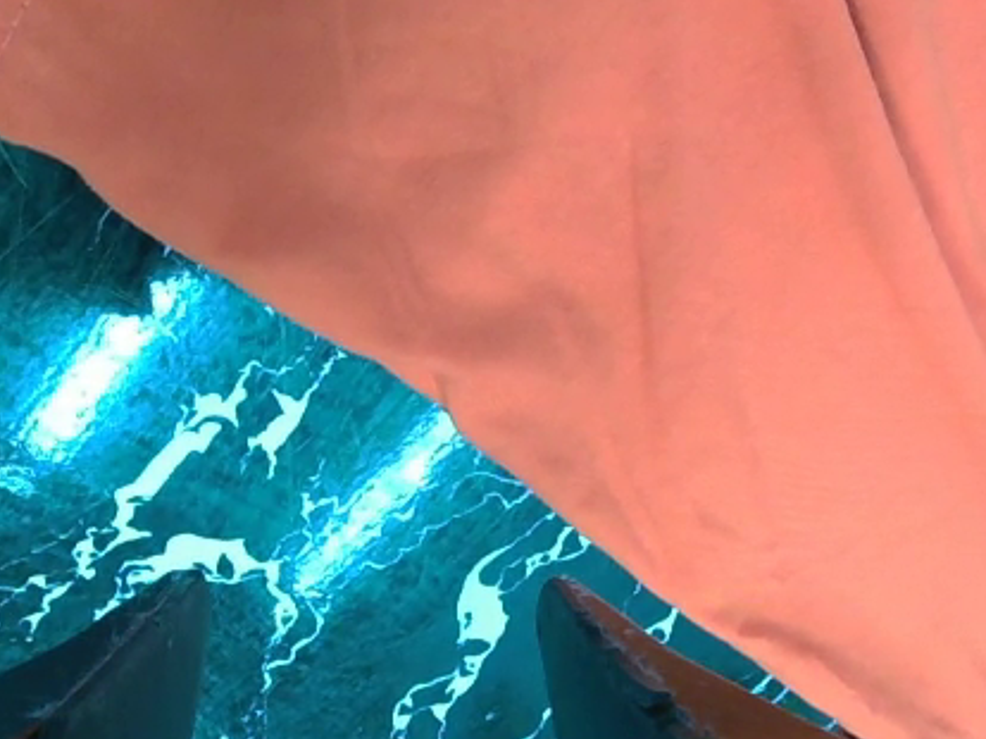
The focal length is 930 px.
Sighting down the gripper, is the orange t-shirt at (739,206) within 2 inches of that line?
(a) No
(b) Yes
(a)
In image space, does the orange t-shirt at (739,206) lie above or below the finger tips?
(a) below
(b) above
(b)
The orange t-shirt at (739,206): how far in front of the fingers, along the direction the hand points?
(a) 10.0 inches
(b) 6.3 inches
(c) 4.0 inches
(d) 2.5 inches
(c)
